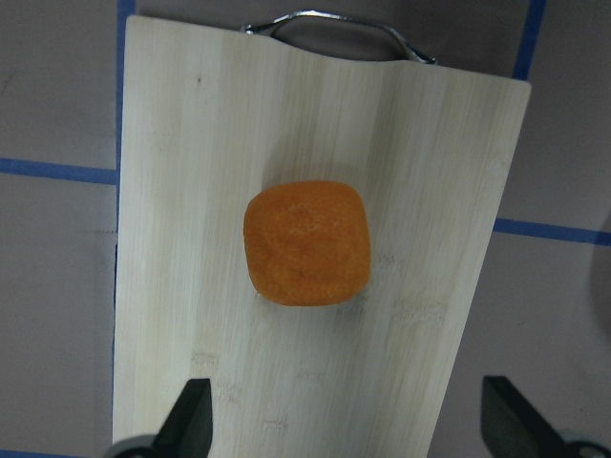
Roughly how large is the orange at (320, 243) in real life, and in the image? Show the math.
True size: about 6.0 cm
Endpoints: (244, 243), (368, 243)
Size in pixels = 368 - 244 = 124 px
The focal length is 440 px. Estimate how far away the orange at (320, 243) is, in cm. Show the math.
Depth = focal length * true size / size in pixels = 440 * 6.0 / 124 = 21.3 cm
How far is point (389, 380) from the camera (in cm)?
28.4
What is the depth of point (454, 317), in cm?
27.2
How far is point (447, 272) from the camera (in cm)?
26.0
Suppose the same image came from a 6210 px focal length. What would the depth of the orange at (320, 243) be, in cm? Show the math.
Depth = focal length * true size / size in pixels = 6210 * 6.0 / 124 = 300.5 cm
